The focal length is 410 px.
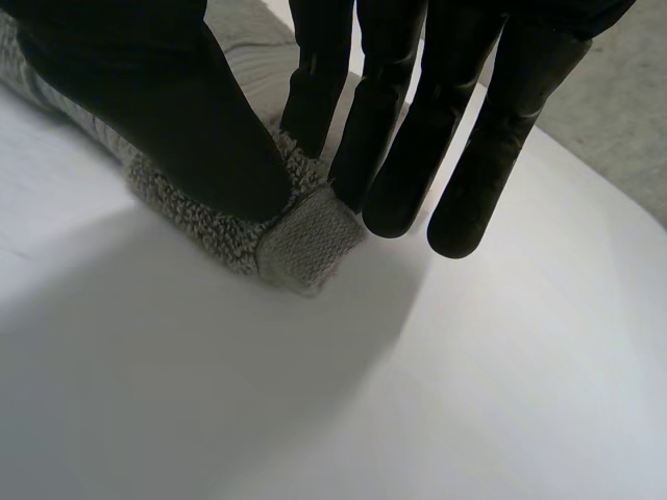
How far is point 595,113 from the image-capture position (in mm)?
531

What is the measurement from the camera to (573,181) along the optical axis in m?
0.468

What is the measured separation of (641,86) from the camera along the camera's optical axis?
0.498 m

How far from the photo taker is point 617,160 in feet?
1.786

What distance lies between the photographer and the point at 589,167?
1.842ft

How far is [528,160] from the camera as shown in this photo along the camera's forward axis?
0.444 meters

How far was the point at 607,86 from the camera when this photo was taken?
0.513 meters

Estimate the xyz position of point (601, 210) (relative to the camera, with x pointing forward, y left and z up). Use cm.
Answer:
(45.1, -30.1, 4.0)

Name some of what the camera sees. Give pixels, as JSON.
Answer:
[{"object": "towel", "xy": [309, 241]}]

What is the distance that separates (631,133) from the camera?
0.524 m
